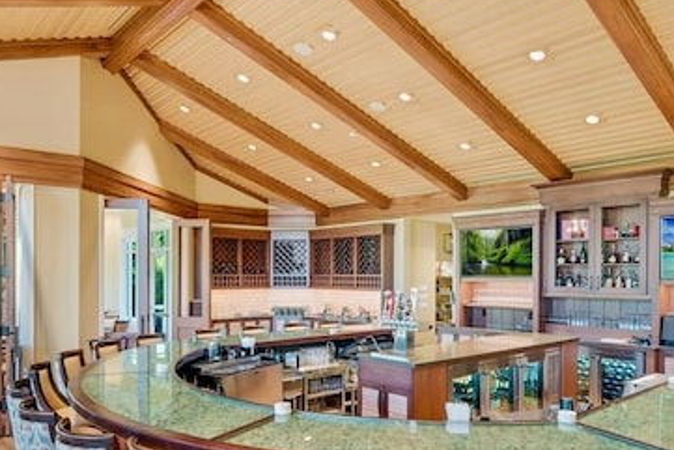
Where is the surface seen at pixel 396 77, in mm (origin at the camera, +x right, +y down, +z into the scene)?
(671, -1620, 6309)

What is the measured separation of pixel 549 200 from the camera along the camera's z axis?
7.71 meters

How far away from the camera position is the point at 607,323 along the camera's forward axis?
7.29 m

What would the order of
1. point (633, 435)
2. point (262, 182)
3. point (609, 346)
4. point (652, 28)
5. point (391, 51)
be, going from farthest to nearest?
point (262, 182)
point (609, 346)
point (391, 51)
point (652, 28)
point (633, 435)

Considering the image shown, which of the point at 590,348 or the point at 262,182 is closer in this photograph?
the point at 590,348

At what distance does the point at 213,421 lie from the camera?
2.66 m

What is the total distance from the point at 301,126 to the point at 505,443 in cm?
640

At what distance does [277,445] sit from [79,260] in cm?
551

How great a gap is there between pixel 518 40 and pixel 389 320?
11.8 feet

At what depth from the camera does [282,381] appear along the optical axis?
17.6ft

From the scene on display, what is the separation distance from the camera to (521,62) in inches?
220

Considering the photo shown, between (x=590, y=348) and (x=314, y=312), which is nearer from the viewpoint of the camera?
(x=590, y=348)

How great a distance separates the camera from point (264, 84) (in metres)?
7.28

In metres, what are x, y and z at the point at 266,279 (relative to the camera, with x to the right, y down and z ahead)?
(-1.53, 1.20, 11.97)

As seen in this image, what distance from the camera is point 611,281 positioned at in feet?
23.4

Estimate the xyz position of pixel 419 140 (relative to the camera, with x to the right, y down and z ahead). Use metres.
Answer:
(1.14, -1.14, 7.75)

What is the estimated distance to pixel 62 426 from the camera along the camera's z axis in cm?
254

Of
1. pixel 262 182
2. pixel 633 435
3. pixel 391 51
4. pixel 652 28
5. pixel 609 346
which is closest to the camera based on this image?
pixel 633 435

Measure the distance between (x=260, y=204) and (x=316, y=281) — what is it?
206 centimetres

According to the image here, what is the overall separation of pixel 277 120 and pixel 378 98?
1909mm

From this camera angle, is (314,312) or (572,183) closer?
(572,183)

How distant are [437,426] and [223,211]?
9328 millimetres

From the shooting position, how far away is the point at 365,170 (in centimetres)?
922
